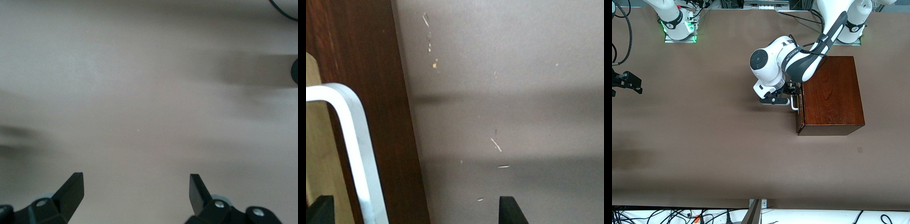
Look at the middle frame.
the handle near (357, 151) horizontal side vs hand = left
